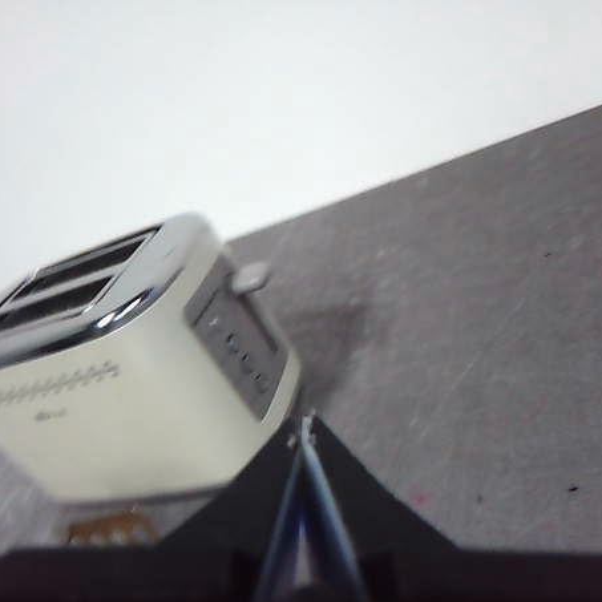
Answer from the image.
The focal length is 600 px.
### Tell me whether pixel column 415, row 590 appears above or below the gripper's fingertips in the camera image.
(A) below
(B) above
A

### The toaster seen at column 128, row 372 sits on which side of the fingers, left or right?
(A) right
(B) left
B

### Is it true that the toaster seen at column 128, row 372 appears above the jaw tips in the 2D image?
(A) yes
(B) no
A

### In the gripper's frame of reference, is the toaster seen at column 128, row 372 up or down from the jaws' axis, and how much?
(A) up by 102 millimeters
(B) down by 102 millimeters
B

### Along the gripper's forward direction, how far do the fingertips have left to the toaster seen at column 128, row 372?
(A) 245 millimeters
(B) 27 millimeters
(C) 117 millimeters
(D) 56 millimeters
A

